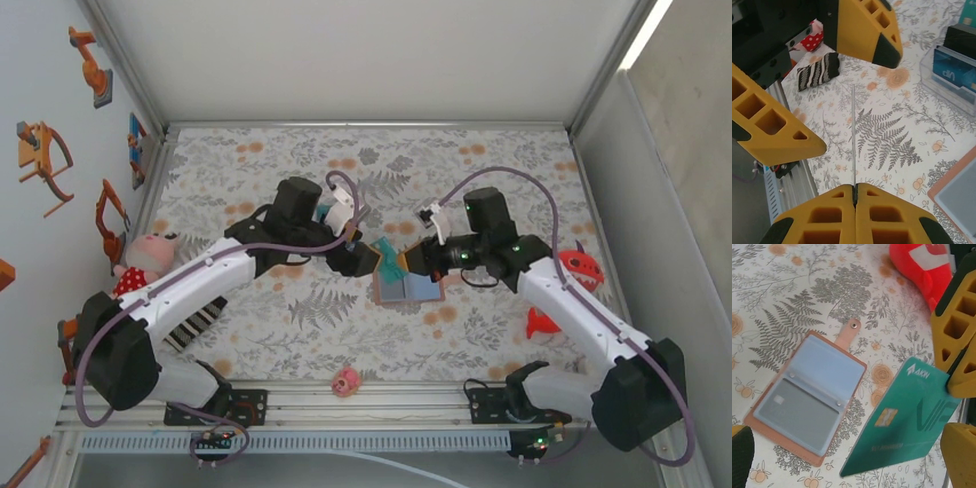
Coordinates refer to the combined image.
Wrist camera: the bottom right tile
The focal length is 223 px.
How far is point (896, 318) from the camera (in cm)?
42.1
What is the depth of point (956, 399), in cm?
12.9
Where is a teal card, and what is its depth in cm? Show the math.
Position in the image: (904, 423)
Edges: (877, 468), (939, 370)
Size in pixels = √((939 - 877)² + (468 - 370)²) = 116 px
True size ≈ 5.4 cm
Depth = focal length · true size / size in pixels = 223 · 5.4 / 116 = 10.4 cm
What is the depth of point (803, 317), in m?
0.346
